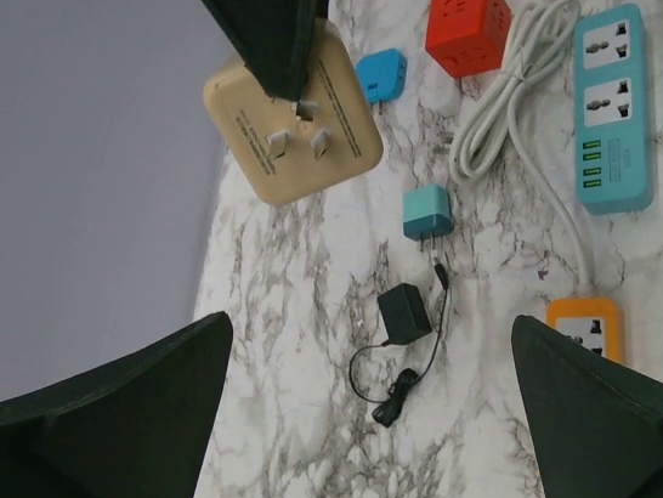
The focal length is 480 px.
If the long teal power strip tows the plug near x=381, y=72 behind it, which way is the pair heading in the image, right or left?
Right.

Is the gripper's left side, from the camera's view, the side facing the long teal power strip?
No.

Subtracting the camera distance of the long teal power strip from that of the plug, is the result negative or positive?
Positive.

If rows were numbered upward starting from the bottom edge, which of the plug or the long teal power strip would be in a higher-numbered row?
The plug.

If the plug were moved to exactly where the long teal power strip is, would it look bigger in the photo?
Yes.

